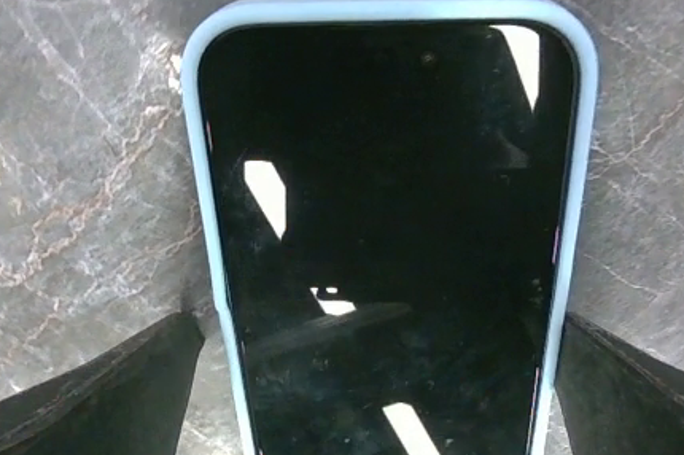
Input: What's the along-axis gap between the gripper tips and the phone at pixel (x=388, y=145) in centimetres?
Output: 0.9 centimeters
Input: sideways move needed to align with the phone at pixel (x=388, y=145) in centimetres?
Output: right 0.4 centimeters
